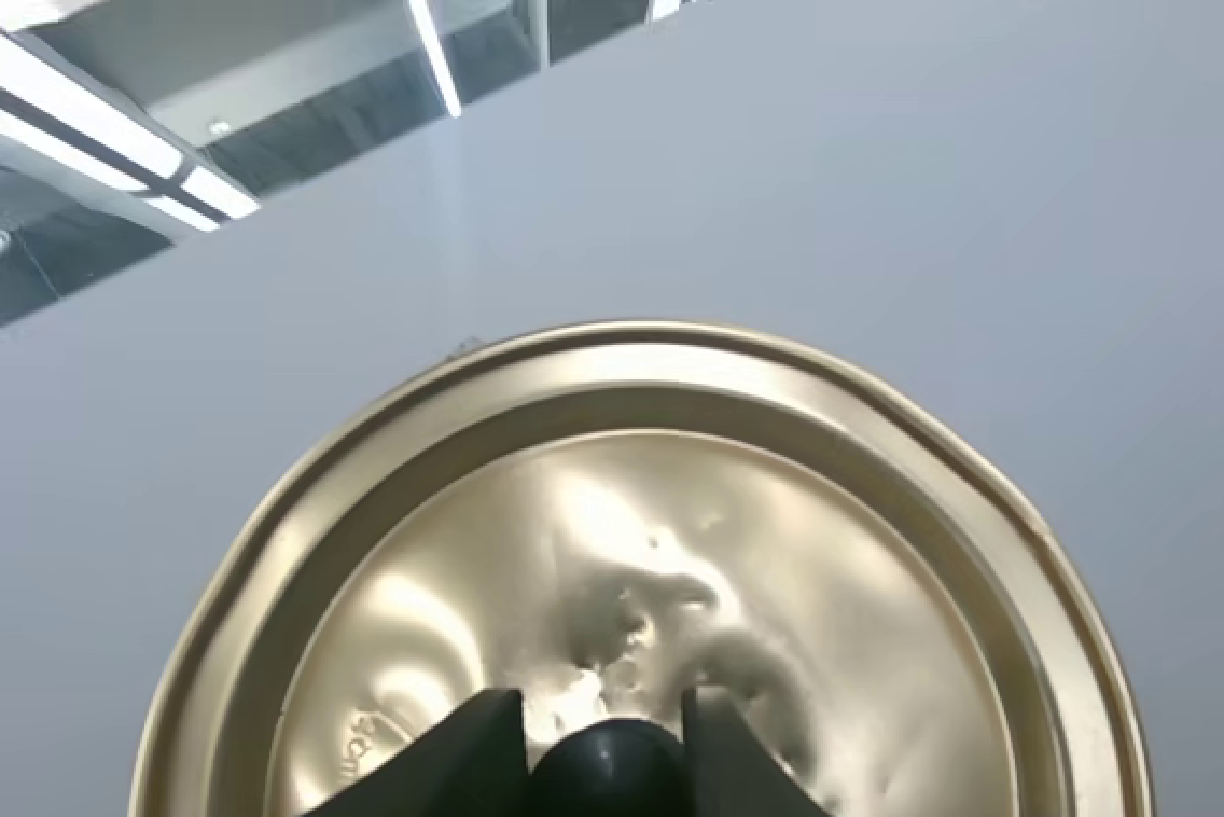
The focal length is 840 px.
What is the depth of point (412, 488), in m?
0.15
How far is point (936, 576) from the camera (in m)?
0.14
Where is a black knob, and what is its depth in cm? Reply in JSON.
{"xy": [608, 809], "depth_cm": 11.5}
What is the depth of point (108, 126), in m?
0.38
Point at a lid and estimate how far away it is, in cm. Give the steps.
Position in the image: (600, 518)
Edges: (217, 575), (1132, 708)
Apparent size = √((1132 − 217)² + (708 − 575)²) = 925 px
Real size ≈ 15.5 cm
Depth = focal length × real size ÷ apparent size = 840 × 15.5 ÷ 925 = 14.1 cm
